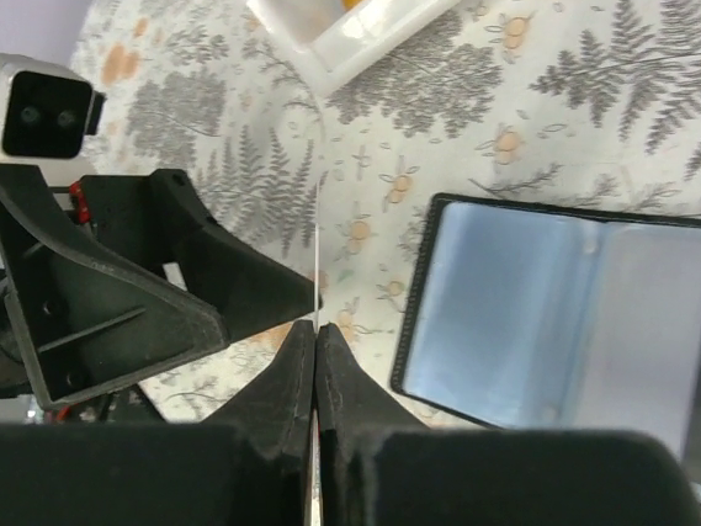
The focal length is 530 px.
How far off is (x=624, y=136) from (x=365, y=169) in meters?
0.14

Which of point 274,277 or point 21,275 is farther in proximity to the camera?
point 274,277

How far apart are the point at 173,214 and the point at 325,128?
122 millimetres

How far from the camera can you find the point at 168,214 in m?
0.27

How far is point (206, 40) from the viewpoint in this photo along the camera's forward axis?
1.463 ft

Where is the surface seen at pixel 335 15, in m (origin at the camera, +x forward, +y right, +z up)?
(0.347, -0.010, 0.161)

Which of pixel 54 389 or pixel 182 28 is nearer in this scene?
pixel 54 389

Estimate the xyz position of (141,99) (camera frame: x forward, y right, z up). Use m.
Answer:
(0.500, -0.201, 0.157)

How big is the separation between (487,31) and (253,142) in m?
0.18

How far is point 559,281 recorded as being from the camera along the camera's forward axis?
0.753 ft

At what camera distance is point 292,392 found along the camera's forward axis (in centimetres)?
9.1

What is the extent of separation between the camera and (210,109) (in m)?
0.43

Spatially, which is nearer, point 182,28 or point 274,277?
point 274,277

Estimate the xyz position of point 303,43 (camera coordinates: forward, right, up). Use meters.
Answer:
(0.294, -0.026, 0.121)

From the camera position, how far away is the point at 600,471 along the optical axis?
0.107 ft

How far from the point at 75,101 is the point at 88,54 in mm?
414

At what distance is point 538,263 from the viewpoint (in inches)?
9.28

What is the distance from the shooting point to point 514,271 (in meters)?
0.24

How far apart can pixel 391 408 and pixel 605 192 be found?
18.8 cm

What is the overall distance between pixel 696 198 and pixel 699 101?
0.04 meters

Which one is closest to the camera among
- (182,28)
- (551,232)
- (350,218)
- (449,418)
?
(551,232)

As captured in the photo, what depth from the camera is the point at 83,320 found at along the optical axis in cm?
19.8

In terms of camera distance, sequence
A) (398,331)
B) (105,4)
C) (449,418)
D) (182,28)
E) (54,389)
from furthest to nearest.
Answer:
1. (105,4)
2. (182,28)
3. (398,331)
4. (449,418)
5. (54,389)
